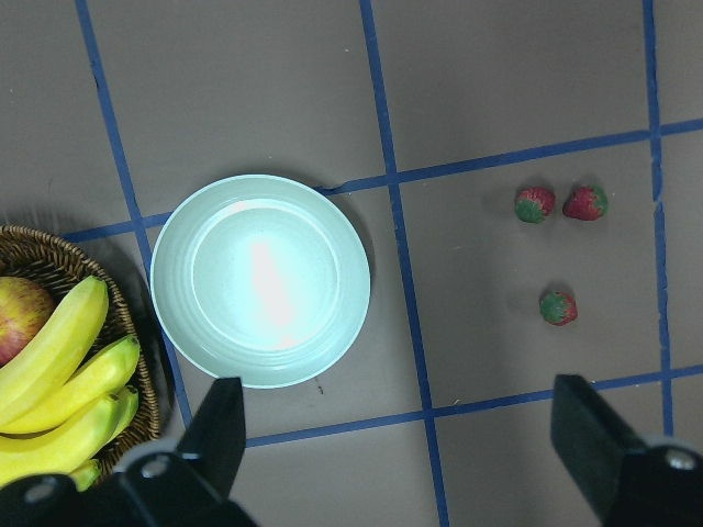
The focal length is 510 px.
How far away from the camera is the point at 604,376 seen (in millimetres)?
507

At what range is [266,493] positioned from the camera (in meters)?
0.530

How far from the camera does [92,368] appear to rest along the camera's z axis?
1.418 feet

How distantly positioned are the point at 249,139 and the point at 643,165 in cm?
35.5

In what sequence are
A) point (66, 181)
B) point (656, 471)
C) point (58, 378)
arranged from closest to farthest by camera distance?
1. point (656, 471)
2. point (58, 378)
3. point (66, 181)

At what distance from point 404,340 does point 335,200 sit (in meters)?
0.150

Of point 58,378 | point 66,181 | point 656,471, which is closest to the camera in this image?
point 656,471

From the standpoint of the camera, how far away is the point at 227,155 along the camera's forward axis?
459 millimetres

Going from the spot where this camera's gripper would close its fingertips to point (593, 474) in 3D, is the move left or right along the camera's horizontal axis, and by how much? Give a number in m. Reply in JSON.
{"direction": "right", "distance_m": 0.042}

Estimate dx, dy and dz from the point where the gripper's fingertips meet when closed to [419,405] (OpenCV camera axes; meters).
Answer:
(0.047, 0.105, 0.352)

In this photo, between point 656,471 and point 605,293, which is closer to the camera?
point 656,471

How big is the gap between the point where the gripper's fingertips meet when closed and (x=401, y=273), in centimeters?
32.6

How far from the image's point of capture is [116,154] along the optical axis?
45.7 cm

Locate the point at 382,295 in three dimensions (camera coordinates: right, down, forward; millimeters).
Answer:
(21, 32, 487)

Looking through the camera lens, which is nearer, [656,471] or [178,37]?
[656,471]

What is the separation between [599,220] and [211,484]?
1.482ft

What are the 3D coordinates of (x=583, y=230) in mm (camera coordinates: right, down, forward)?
(207, -29, 476)

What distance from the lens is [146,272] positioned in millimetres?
480

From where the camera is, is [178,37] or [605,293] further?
[605,293]

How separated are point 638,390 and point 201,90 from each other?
1.650 ft

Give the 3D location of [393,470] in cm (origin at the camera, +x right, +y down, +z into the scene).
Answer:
(3.4, 21.4, 52.6)

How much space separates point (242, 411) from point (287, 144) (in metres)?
0.348

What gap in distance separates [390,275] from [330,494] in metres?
0.241

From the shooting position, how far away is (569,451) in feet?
0.433

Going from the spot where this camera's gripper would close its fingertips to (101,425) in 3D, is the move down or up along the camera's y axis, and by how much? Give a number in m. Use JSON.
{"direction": "down", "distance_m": 0.099}

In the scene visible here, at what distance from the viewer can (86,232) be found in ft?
1.548

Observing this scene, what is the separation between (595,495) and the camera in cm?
11.6
